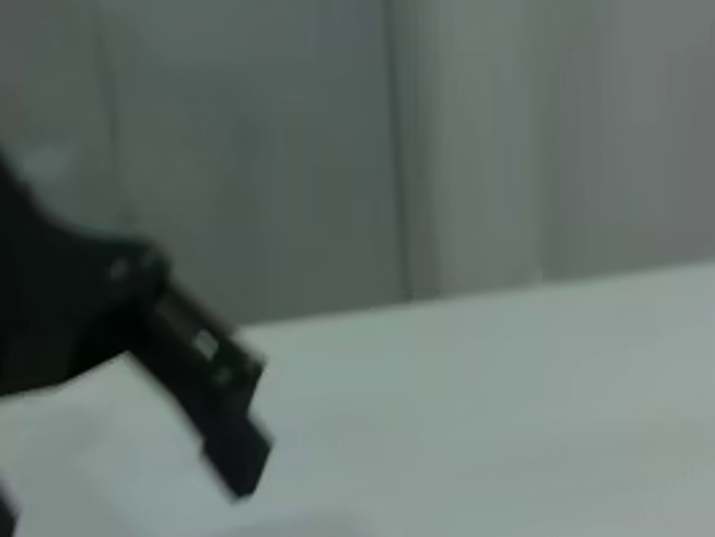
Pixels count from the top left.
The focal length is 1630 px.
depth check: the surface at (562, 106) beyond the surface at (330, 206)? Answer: No.
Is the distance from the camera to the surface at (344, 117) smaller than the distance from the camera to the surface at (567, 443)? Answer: No.
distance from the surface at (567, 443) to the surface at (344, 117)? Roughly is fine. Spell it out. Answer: Ninety centimetres.
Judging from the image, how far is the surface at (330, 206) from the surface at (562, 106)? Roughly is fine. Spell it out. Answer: Thirty-four centimetres.
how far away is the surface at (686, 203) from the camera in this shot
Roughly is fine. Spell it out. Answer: One hundred twelve centimetres.
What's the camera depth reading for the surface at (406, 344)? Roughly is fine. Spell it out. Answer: Seventy-seven centimetres.
